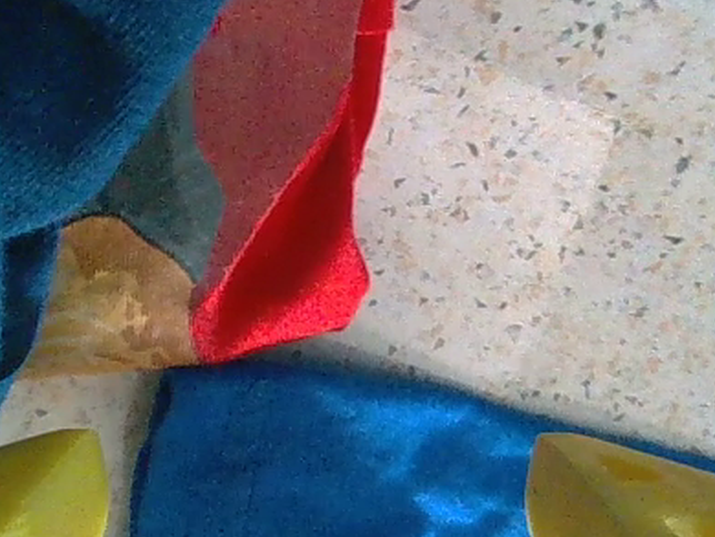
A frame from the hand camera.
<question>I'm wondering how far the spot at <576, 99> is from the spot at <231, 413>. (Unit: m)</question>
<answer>The distance is about 0.088 metres.</answer>
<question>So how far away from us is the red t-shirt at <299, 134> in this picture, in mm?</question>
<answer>It's roughly 101 millimetres from the lens.</answer>
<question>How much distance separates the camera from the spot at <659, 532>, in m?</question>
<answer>0.069 metres from the camera.</answer>
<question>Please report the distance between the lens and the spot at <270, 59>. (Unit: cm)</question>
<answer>Its depth is about 9.4 centimetres.</answer>
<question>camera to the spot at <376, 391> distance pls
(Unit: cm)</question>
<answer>Roughly 14.2 centimetres from the viewpoint.</answer>
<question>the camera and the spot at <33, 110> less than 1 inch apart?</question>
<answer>no</answer>
